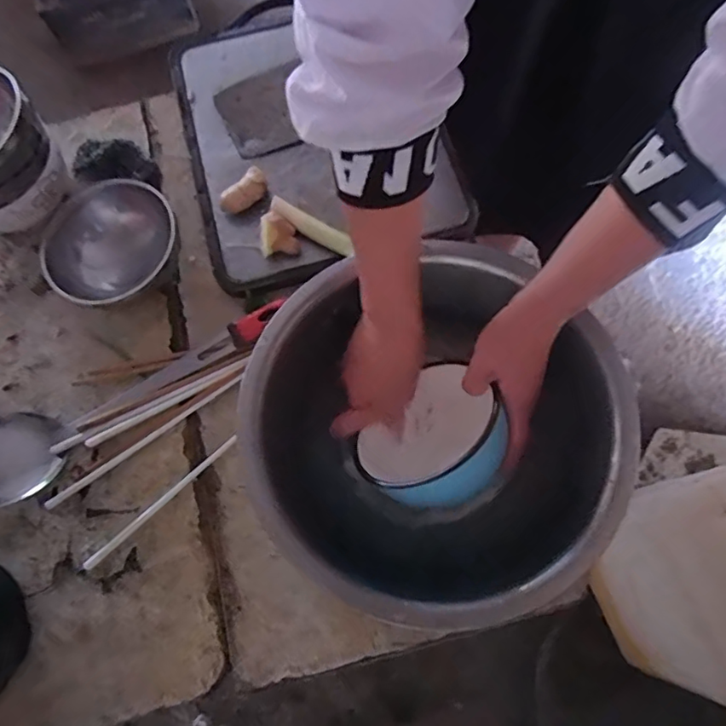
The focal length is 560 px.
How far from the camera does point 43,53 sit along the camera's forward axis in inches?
51.14

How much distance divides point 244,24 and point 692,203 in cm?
62.9

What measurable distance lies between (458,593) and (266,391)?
22.8 centimetres

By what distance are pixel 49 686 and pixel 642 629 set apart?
710mm

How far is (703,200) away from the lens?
1.178 ft

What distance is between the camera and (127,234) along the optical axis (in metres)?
0.61

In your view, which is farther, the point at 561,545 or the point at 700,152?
the point at 561,545

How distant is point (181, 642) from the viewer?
1.692 ft

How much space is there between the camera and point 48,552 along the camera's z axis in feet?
1.79

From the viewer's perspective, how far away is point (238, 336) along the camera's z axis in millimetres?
592

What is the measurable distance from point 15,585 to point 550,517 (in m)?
0.51

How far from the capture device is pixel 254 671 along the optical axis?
49.4 cm

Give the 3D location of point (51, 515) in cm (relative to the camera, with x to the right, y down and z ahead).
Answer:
(-31.0, 15.2, 55.5)

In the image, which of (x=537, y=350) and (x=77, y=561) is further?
(x=77, y=561)

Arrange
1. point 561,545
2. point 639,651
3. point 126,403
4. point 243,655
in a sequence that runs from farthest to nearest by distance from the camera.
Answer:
point 639,651 > point 126,403 > point 243,655 > point 561,545

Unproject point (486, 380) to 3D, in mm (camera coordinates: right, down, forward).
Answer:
(104, 15, 467)

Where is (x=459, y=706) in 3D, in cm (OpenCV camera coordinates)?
(15.2, 54.1, 87.7)

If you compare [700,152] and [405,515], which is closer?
[700,152]

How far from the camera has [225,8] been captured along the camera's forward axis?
1.49 metres

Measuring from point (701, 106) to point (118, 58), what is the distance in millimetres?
1478

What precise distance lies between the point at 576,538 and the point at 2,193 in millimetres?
646

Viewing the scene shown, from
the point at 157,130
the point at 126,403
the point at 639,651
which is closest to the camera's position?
the point at 126,403

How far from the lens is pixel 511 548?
0.46m
